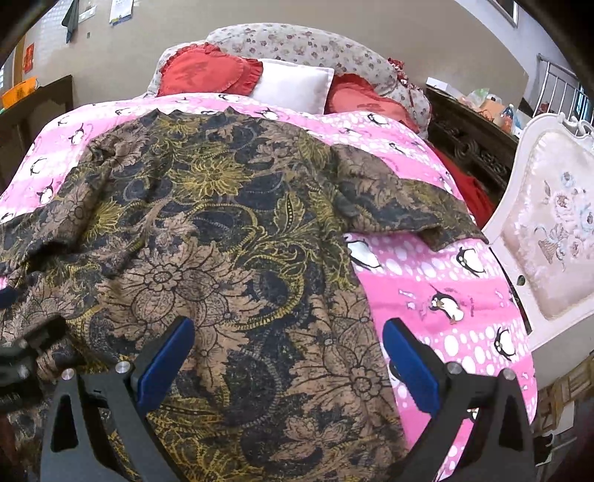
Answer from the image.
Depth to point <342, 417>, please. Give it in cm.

It's roughly 12.1 centimeters from the lens.

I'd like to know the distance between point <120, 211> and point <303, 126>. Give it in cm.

Best guess: 36.2 centimeters.

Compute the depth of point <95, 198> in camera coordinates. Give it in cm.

Somewhere near 20.2 centimeters.

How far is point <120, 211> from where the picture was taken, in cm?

20.5 centimeters, roughly.

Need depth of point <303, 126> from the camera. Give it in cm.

About 40.4 centimeters from the camera.

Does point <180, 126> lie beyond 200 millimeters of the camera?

Yes

